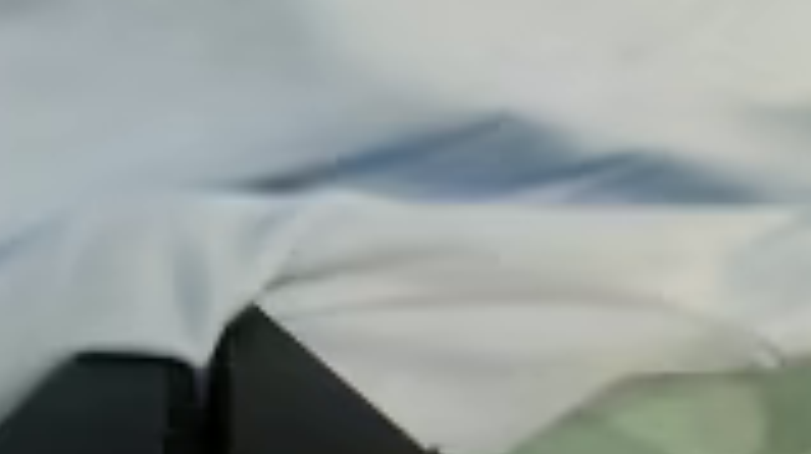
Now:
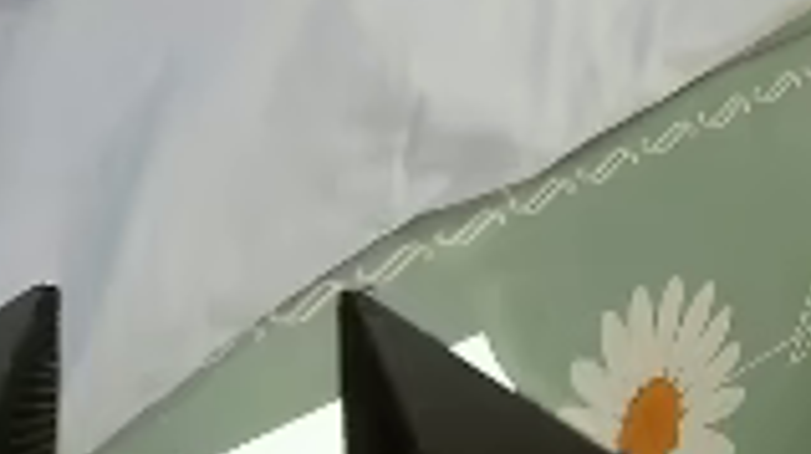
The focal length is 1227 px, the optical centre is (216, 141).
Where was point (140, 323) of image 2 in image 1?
out of view
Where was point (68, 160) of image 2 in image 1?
out of view
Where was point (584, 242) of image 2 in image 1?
out of view
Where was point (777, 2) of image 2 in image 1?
out of view
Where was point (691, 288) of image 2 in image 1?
out of view
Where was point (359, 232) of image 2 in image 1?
out of view
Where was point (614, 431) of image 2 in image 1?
out of view
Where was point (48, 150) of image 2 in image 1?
out of view
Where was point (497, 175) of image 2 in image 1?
out of view
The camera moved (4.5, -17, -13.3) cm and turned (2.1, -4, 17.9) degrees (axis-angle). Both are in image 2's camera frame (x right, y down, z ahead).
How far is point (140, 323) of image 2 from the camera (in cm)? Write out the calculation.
In image 1: out of view, so can't triangulate
Depth by eye ~ 34.6 cm
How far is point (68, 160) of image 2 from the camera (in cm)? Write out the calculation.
In image 1: out of view, so can't triangulate
Depth by eye ~ 32.5 cm
